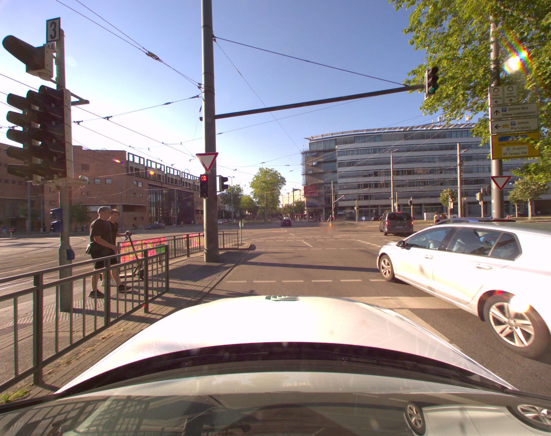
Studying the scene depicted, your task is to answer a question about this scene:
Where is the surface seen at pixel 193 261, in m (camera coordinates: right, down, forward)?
(-3.19, 1.63, 7.69)

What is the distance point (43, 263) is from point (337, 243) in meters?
13.6

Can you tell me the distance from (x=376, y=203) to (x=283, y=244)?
5380 cm

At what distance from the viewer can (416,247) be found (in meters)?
4.03

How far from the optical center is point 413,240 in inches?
162

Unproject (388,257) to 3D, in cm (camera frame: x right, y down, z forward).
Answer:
(256, 95, 484)

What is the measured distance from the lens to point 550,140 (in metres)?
9.74

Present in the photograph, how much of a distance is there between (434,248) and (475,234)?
2.13 ft

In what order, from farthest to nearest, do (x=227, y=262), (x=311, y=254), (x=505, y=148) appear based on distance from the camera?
(x=505, y=148) → (x=311, y=254) → (x=227, y=262)

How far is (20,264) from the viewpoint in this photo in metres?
8.70

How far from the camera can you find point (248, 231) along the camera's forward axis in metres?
25.4

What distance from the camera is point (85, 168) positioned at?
51.9m

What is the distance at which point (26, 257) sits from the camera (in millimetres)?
10669

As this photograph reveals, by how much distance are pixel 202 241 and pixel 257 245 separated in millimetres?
3276

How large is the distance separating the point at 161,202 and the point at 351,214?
192 ft

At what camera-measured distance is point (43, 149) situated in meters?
3.47

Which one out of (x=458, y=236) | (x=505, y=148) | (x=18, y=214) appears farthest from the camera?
(x=18, y=214)

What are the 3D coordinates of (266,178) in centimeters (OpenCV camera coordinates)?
(-414, -1220, 6738)

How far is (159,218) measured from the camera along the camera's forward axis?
63707 millimetres

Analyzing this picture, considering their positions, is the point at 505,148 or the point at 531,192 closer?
the point at 505,148

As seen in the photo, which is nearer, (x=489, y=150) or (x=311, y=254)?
(x=311, y=254)

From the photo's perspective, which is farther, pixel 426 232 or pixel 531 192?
pixel 531 192

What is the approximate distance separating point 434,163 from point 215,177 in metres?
68.4
